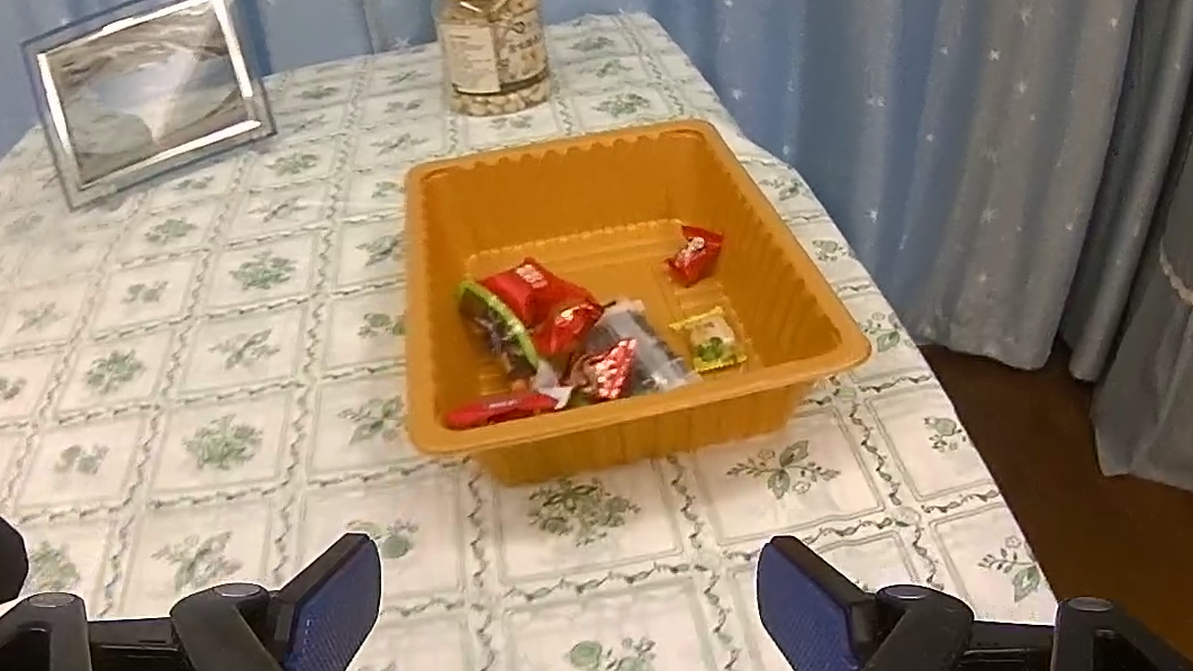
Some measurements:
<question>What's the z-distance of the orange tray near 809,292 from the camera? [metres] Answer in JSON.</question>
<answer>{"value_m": 0.419}</answer>
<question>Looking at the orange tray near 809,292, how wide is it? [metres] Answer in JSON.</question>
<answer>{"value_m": 0.217}</answer>
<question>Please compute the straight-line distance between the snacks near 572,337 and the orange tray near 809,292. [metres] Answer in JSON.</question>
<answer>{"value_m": 0.133}</answer>
